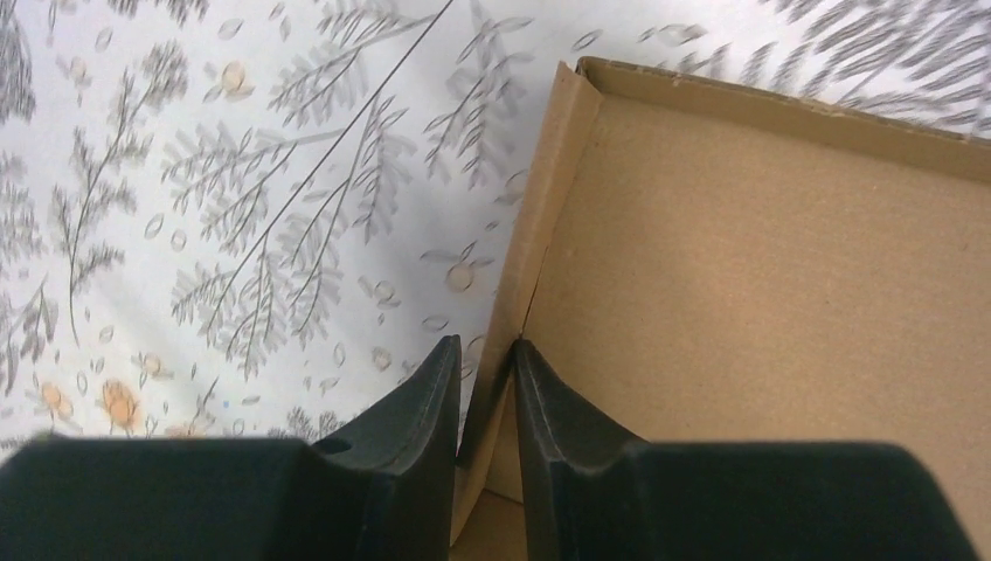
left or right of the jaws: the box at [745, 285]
right

